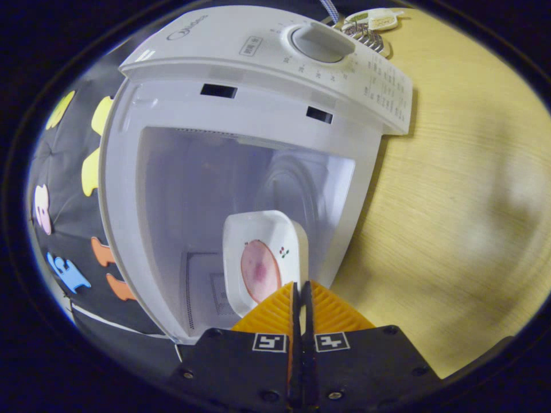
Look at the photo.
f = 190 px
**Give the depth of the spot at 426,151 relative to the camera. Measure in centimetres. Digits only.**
11.1

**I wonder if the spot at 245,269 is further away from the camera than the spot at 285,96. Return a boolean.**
True

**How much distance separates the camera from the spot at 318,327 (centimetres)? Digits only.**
7.3

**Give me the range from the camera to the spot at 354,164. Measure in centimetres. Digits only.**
15.7

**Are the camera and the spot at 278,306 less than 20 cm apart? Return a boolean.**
True

